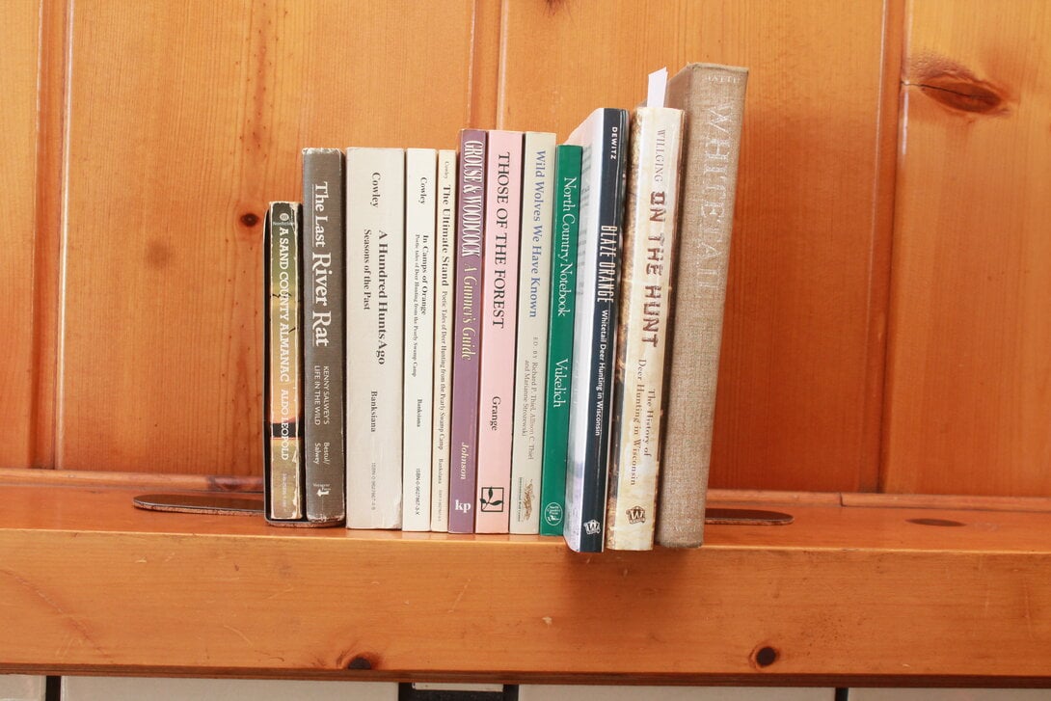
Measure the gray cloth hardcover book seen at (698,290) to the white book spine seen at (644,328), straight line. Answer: Approx. 3.6 cm
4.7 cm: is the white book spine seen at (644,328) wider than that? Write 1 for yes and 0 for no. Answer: 0
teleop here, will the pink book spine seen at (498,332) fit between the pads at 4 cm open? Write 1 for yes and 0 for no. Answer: 1
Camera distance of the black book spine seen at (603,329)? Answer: Approx. 63.1 cm
